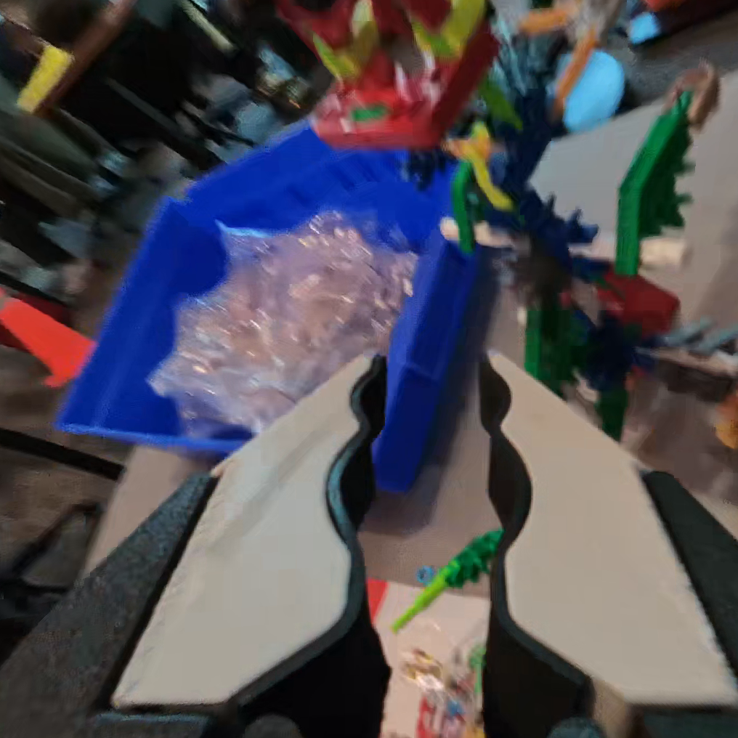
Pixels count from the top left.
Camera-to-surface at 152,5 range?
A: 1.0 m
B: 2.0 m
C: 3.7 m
B
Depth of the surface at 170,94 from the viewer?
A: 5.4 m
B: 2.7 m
B
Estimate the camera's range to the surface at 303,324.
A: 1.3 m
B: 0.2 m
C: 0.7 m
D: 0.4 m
D
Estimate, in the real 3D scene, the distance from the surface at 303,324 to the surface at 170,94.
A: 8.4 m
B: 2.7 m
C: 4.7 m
B
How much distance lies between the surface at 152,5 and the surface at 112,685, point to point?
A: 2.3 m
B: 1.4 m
A
